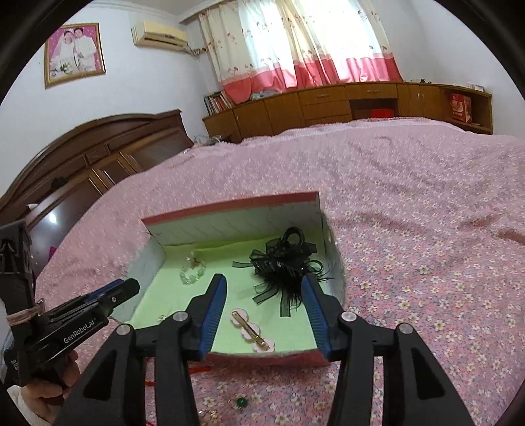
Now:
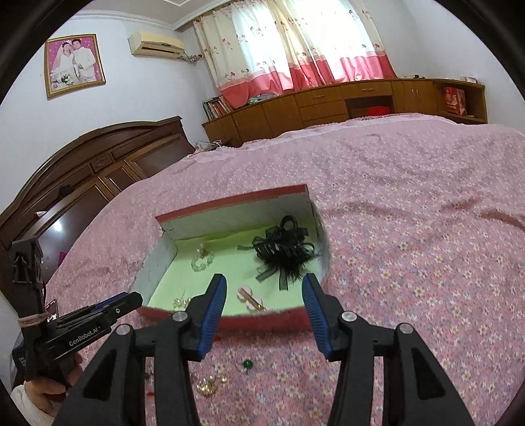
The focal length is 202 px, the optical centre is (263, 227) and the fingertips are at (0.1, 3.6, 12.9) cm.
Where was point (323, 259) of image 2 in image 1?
[333, 282]
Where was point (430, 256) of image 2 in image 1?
[451, 282]
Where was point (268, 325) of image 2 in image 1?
[266, 363]
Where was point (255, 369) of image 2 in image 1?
[250, 408]
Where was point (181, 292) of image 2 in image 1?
[168, 307]
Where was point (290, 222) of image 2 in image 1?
[296, 234]
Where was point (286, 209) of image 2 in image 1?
[292, 219]
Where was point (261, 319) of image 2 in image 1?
[259, 359]
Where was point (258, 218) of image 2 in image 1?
[257, 227]
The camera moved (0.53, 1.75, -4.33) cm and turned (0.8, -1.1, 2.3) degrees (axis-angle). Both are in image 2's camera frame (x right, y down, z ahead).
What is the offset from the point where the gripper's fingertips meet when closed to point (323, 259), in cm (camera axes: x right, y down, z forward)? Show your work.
In image 1: (333, 282)
Lens distortion: too large to triangulate
Depth by eye ≈ 22.5 cm
Right of the camera ≈ 7.0 cm
Down from the camera ≈ 3.7 cm
From the fingertips = (right, down, depth) − fingertips = (7.0, 3.7, 22.5) − (0.1, 3.6, 12.9) = (6.9, 0.1, 9.6) cm
Between the fingers? no
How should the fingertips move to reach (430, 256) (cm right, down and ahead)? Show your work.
In image 1: (451, 282)
Lens distortion: too large to triangulate
Depth by eye ≈ 17.1 cm
Right of the camera ≈ 19.3 cm
Down from the camera ≈ 3.3 cm
From the fingertips = (right, down, depth) − fingertips = (19.3, 3.3, 17.1) − (0.1, 3.6, 12.9) = (19.2, -0.3, 4.2) cm
Between the fingers? no
